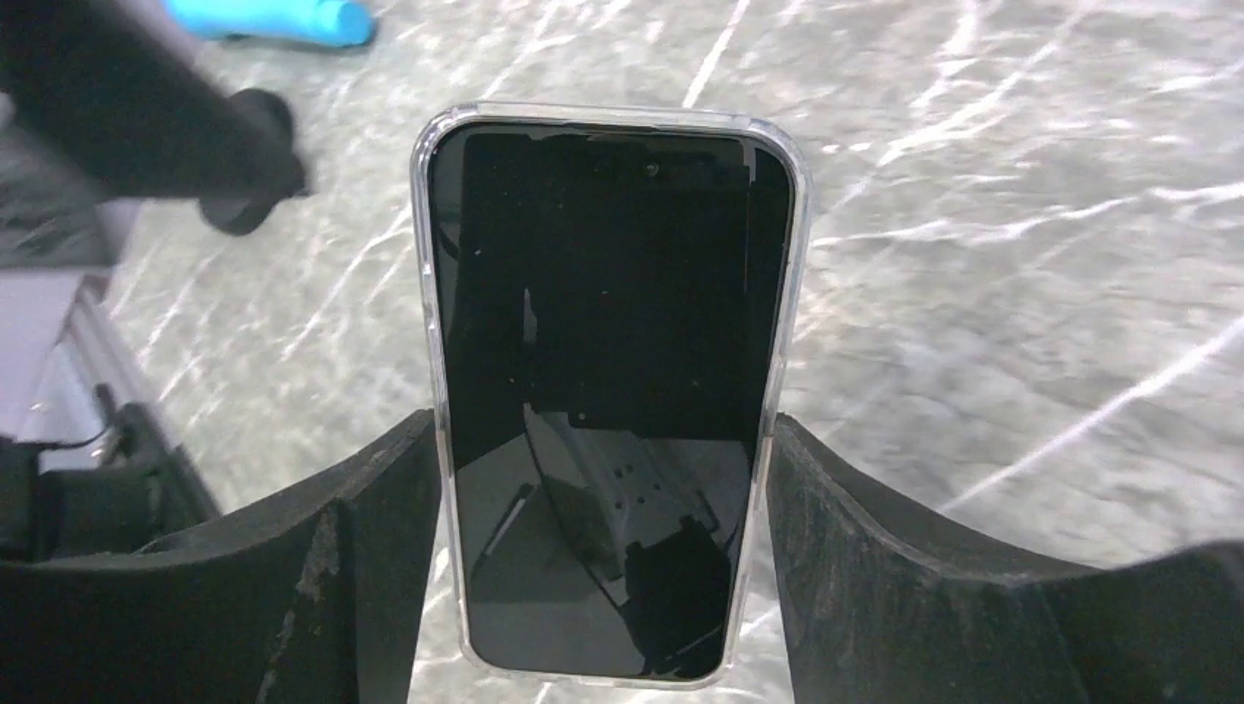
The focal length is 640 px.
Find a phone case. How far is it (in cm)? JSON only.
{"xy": [679, 121], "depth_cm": 11.3}
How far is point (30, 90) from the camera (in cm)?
16.6
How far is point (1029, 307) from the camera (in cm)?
19.6
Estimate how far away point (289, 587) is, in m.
0.08
